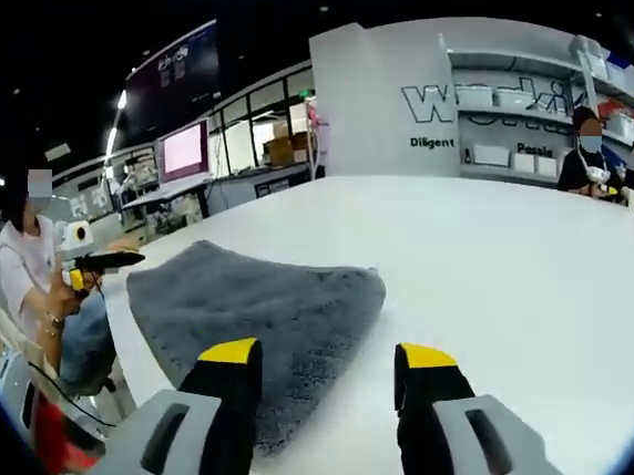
From this vantage point, how far off is the spot at pixel (345, 54)? Reply in plain English.
Maybe 2232mm.

How far from the camera would you say the spot at pixel (182, 289) is? Reply in plain English.
About 252mm.

What's the depth of the spot at pixel (369, 78) in this frame? Reply in plain English.
Somewhere near 2268mm.

Say how far the spot at pixel (440, 110) is from the spot at pixel (324, 284). Reply in plain English.
Roughly 2731mm in a straight line.

